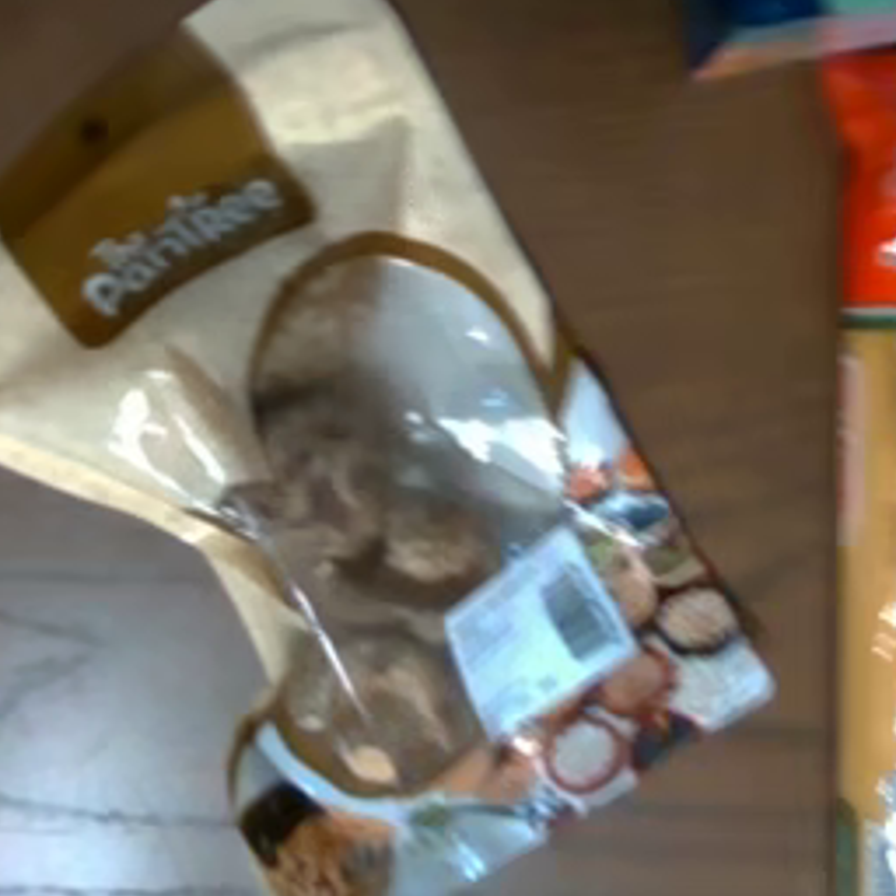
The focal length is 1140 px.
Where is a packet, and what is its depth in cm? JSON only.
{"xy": [222, 327], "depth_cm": 26.4}
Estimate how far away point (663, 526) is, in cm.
31.0
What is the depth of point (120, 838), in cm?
31.7
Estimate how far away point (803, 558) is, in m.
0.31
